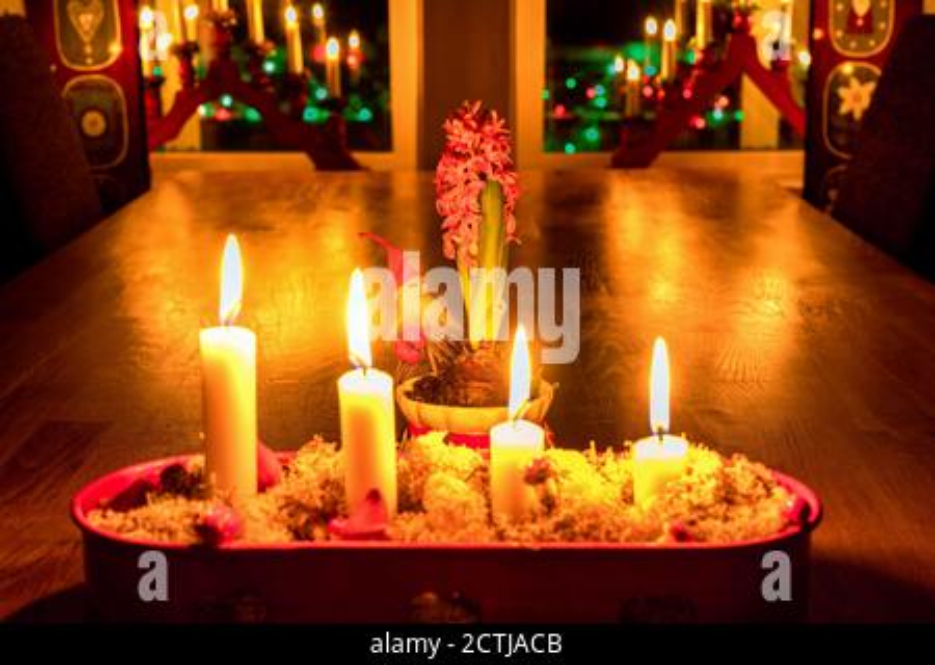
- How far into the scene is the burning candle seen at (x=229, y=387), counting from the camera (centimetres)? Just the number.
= 128.0
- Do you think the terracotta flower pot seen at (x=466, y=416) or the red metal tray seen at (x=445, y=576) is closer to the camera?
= red metal tray
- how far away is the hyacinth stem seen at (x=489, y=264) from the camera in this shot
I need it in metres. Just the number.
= 1.427
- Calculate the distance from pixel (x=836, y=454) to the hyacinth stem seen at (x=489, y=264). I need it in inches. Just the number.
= 11.4
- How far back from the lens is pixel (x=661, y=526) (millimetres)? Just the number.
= 1224
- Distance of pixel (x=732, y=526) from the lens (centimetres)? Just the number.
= 121.0
